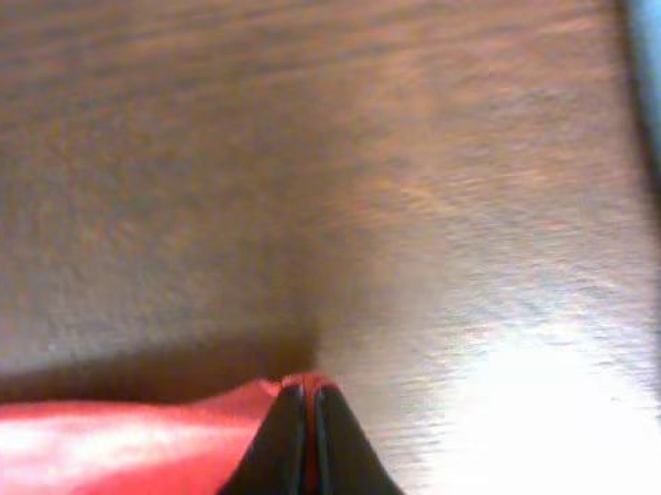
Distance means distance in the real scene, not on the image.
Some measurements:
**Kindly provide the distance between the spot at pixel (485, 164) and the spot at pixel (131, 187).**
I get 0.08 m.

**Guess how far the spot at pixel (149, 319) is from the lens.**
0.11 m from the camera.

**Need depth of the spot at pixel (485, 164) from the camera.**
It's roughly 0.10 m from the lens.

**distance camera the spot at pixel (267, 212)**
Around 0.10 m.

**Tell me how far into the scene the spot at pixel (131, 187) sits, measured from the camera.**
That's 0.11 m.

**Where along the depth axis is the spot at pixel (368, 338), counting from the camera?**
The depth is 0.11 m.

**What is the depth value of the spot at pixel (422, 271)?**
Maybe 0.10 m.

**What distance separates the spot at pixel (267, 212) from the spot at pixel (149, 319)?**
About 0.04 m apart.

